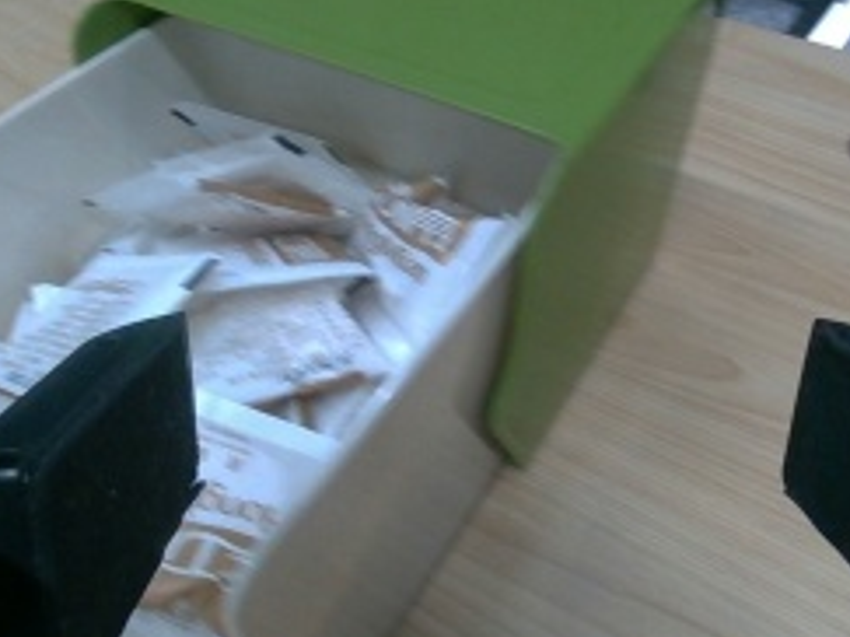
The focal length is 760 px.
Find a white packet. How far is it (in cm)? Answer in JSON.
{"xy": [278, 341], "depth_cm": 18.2}
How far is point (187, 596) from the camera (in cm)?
15.5
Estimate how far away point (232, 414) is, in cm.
16.7
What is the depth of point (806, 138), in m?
0.367
